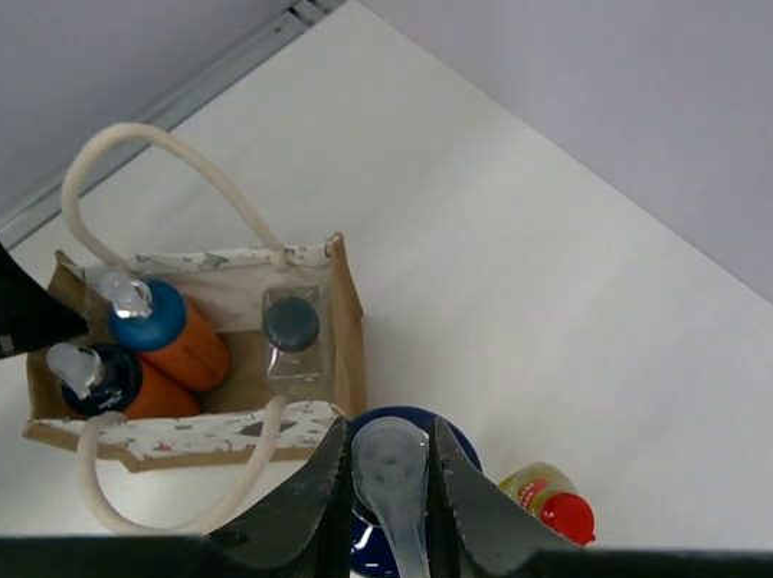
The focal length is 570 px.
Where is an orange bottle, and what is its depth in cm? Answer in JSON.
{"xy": [153, 319], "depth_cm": 40.4}
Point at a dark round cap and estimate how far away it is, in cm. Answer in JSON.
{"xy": [290, 319], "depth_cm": 36.7}
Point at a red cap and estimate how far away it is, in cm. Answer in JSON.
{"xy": [566, 514], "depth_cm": 30.3}
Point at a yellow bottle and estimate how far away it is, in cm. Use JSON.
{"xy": [540, 488], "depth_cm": 34.3}
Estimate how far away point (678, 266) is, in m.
0.579
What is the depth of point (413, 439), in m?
0.128
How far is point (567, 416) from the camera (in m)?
0.529
